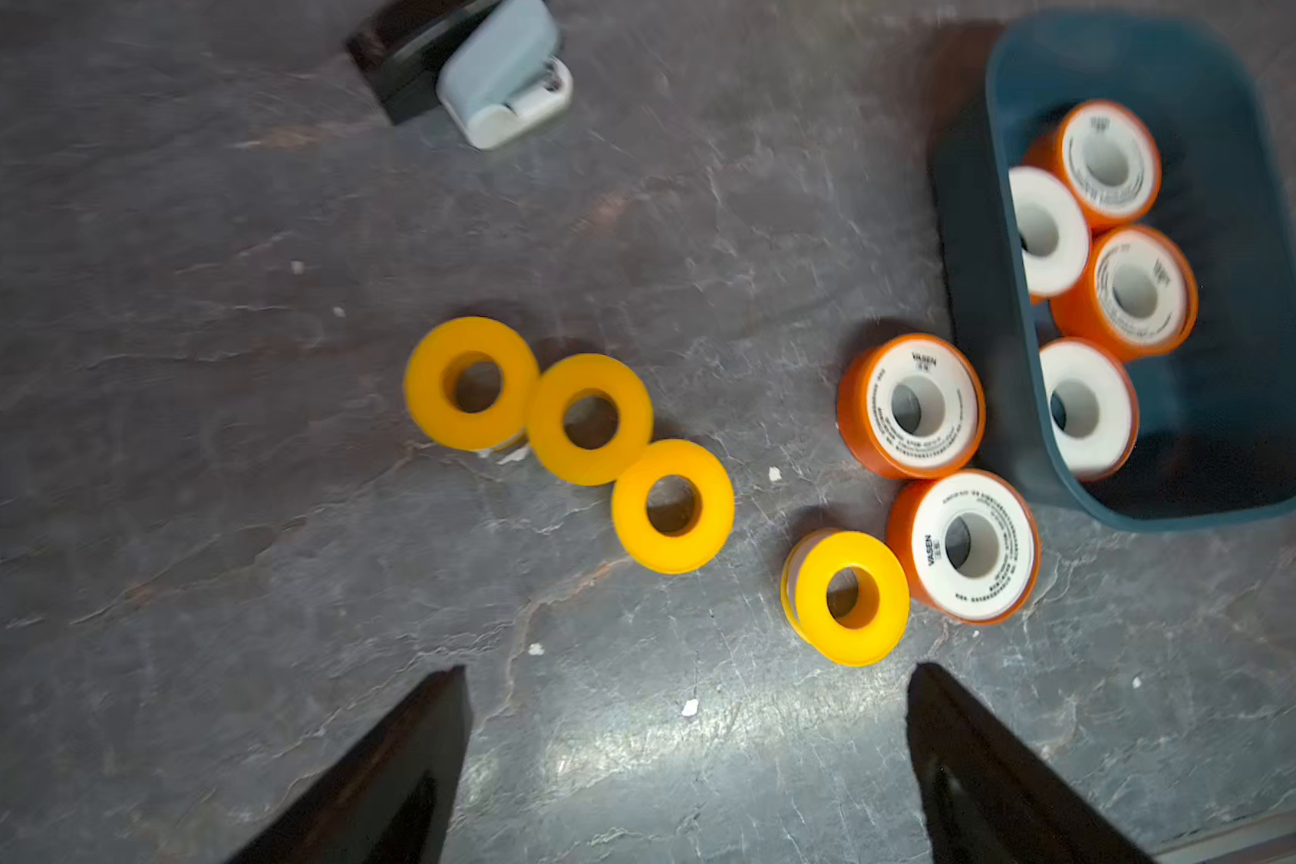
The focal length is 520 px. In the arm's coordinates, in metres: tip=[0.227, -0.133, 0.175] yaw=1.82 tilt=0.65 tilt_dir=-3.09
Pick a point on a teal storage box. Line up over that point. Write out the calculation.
Teal storage box: pixel (1234, 446)
Where the gripper would land: (634, 565)
Offset right in the image ≈ 0.330 m
Offset up in the image ≈ 0.056 m
Image right, in the arm's axes = (cos(yaw), sin(yaw)) = (cos(1.82), sin(1.82)) = (-0.247, 0.969)
Image up, in the arm's axes = (-sin(yaw), cos(yaw)) = (-0.969, -0.247)
Move = offset right × image right + offset up × image up = 0.330 × (-0.247, 0.969) + 0.056 × (-0.969, -0.247) = (-0.136, 0.306) m
Goal = tip + move = (0.227, -0.133) + (-0.136, 0.306) = (0.091, 0.173) m
Distance to move = √((-0.136)² + 0.306²) = 0.335 m
Lined up before moving (within 0.02 m)? 0.335 ≥ 0.02, so no
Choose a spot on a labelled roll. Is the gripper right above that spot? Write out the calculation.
Labelled roll: pixel (978, 590)
Where the gripper would land: (634, 565)
Offset right in the image ≈ 0.171 m
Offset up in the image ≈ -0.012 m
Image right, in the arm's axes = (cos(yaw), sin(yaw)) = (cos(1.82), sin(1.82)) = (-0.247, 0.969)
Image up, in the arm's axes = (-sin(yaw), cos(yaw)) = (-0.969, -0.247)
Move = offset right × image right + offset up × image up = 0.171 × (-0.247, 0.969) + (-0.012) × (-0.969, -0.247) = (-0.031, 0.169) m
Goal = tip + move = (0.227, -0.133) + (-0.031, 0.169) = (0.196, 0.036) m
Distance to move = √((-0.031)² + 0.169²) = 0.172 m
Lined up (within 0.02 m)? 0.172 ≥ 0.02, so no
